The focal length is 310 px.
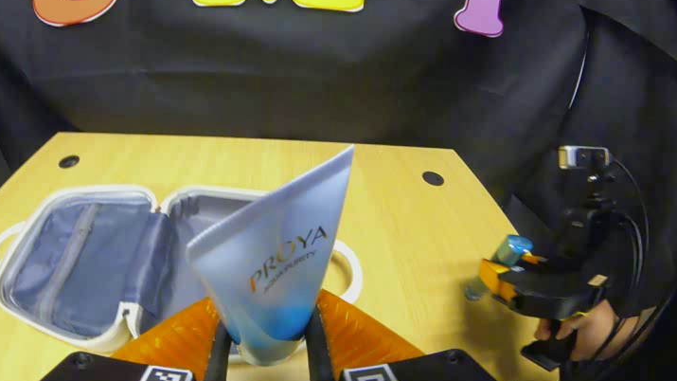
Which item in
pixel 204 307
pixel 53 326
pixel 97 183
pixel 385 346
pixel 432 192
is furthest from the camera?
pixel 432 192

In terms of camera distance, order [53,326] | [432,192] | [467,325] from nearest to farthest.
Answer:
[53,326] < [467,325] < [432,192]

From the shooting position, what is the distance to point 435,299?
16.14 inches

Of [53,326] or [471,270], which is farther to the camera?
[471,270]

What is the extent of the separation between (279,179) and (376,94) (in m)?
0.311

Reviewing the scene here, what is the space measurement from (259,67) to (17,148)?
78.9 centimetres

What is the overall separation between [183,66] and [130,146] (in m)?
0.256

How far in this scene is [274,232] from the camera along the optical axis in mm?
80

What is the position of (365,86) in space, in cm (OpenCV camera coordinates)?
(6.7, -25.8, 63.9)

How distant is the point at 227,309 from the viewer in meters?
0.086

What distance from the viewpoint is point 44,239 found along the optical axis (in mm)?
287

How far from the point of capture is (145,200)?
1.308 feet

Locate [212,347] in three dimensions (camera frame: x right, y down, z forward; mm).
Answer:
(-41, 65, 89)

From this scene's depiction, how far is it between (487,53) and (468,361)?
0.770m

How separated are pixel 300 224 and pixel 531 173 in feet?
3.332

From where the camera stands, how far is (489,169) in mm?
846

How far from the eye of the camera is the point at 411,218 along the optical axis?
1.848 feet

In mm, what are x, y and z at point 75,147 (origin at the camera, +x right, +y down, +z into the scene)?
(-644, -110, 534)

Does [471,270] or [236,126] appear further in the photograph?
[236,126]

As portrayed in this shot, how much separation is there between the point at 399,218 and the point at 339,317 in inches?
17.81

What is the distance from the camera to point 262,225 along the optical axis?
0.076 m

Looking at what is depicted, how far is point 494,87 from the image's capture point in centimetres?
67.5

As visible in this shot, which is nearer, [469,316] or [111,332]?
[111,332]
